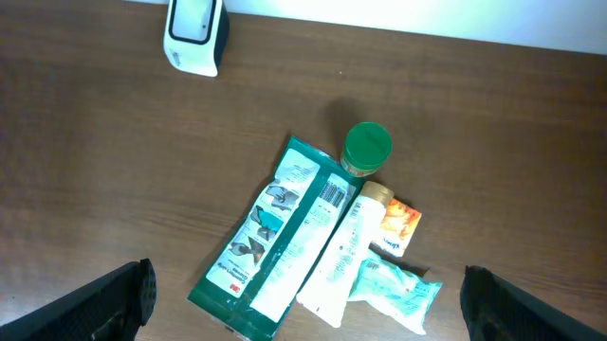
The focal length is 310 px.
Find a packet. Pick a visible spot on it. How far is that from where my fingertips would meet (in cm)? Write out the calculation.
Where the fingertips would meet: pixel (300, 282), depth ≈ 9.5 cm
Packet: pixel (389, 287), depth ≈ 44.3 cm
Ahead = object depth - fingertip depth = 44.3 - 9.5 = 34.8 cm
Right of the fingertips ≈ 12.8 cm
Down from the fingertips ≈ 13.6 cm
Straight-line distance = sqrt(ahead^2 + right^2 + down^2) = sqrt(34.8^2 + 12.8^2 + 13.6^2) = 39.5 cm
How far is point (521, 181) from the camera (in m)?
0.504
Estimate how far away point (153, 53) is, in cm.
58.1
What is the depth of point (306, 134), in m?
0.534
